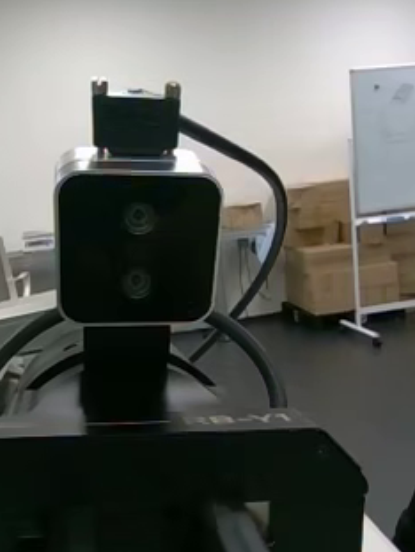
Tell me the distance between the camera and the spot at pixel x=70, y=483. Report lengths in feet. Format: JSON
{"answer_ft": 0.5}
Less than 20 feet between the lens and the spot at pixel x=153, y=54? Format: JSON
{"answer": true}
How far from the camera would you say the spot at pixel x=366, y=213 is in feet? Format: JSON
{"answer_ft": 14.6}
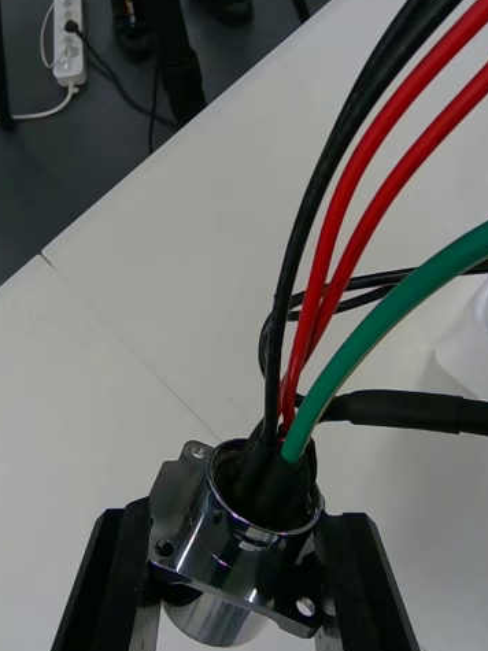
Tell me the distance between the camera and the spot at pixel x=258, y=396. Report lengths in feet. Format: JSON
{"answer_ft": 1.2}
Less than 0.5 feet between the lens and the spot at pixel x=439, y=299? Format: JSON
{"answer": false}
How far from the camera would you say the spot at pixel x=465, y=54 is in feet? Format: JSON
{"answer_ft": 1.4}
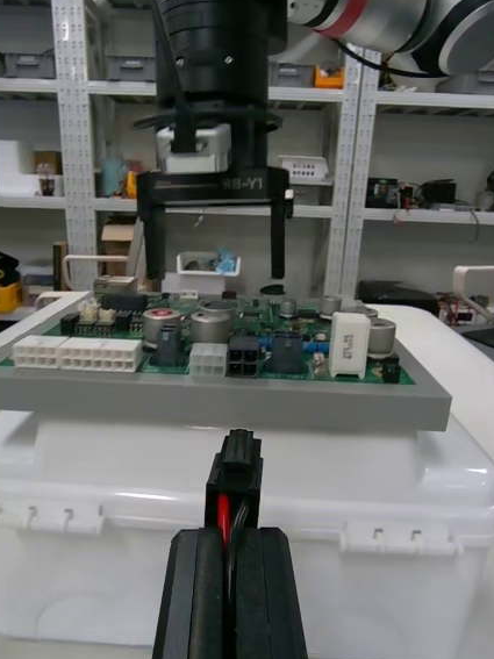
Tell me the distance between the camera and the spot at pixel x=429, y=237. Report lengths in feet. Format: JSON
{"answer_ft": 9.5}
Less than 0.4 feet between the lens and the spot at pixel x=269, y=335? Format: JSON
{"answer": false}
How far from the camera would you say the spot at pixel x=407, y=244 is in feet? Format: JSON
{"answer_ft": 9.6}
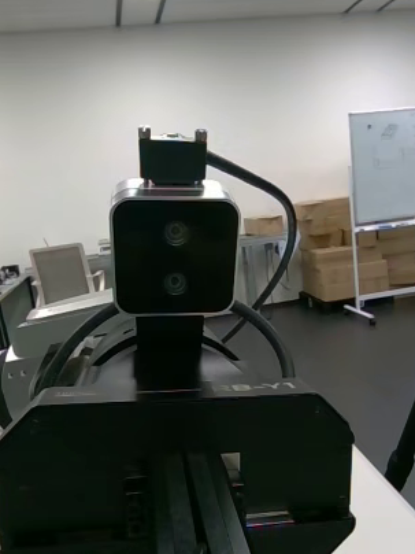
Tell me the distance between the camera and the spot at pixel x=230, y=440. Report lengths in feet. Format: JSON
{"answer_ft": 0.6}
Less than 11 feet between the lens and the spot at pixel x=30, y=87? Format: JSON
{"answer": false}
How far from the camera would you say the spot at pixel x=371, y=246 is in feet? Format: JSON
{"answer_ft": 15.9}
